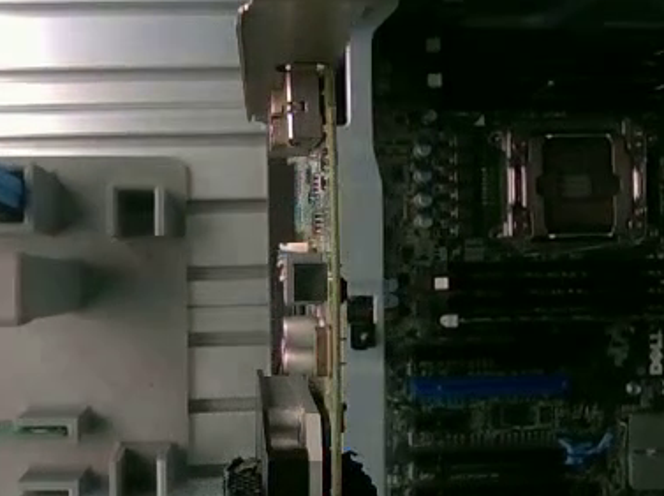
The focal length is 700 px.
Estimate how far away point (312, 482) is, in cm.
13.1
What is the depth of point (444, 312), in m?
0.400
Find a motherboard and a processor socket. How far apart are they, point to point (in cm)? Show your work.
Motherboard: at (596, 329), depth ≈ 40.9 cm
Processor socket: at (576, 173), depth ≈ 40.4 cm
Offset across the image ≈ 9.3 cm
Depth offset = 40.9 − 40.4 = 0.5 cm
Straight-line distance = √(offset across the image² + depth offset²) = √(9.3² + 0.5²) = 9.3 cm
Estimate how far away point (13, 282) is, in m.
0.267
